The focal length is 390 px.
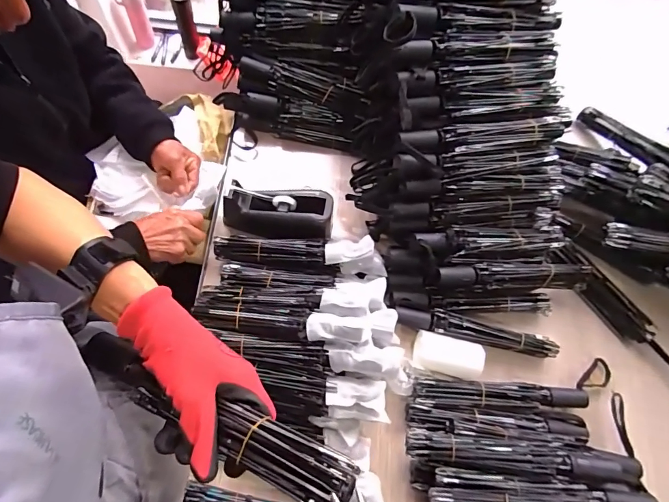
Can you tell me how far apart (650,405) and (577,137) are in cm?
53.5

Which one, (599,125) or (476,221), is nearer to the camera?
(476,221)

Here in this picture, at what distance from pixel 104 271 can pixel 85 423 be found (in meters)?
0.12

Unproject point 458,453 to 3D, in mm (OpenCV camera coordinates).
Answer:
(174, 289, 576)

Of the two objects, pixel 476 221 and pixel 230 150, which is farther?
pixel 230 150

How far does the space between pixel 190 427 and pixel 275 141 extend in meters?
0.65

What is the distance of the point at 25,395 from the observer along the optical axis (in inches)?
7.46

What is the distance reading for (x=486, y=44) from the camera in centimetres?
62.7

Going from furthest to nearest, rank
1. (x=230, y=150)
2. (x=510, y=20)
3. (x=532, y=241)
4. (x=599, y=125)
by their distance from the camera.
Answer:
(x=599, y=125) > (x=230, y=150) > (x=532, y=241) > (x=510, y=20)

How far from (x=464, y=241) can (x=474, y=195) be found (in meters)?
0.08

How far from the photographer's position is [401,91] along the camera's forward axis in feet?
1.87

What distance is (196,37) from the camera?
1.34 meters

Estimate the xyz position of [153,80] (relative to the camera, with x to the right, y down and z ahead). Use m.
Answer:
(-0.659, -0.619, 1.353)

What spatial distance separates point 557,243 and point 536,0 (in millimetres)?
394

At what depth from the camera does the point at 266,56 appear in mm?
785

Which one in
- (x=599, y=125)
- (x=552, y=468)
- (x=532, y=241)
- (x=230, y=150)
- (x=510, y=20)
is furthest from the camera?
(x=599, y=125)

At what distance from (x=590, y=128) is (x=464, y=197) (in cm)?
42.8

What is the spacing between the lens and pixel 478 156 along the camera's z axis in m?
0.65

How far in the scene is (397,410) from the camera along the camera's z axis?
26.16 inches

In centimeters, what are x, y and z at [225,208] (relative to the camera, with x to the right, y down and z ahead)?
(-19.9, -7.8, 69.1)

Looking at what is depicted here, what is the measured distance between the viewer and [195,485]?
0.56 m

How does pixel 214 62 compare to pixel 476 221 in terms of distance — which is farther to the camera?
pixel 214 62

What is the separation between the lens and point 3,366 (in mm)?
182
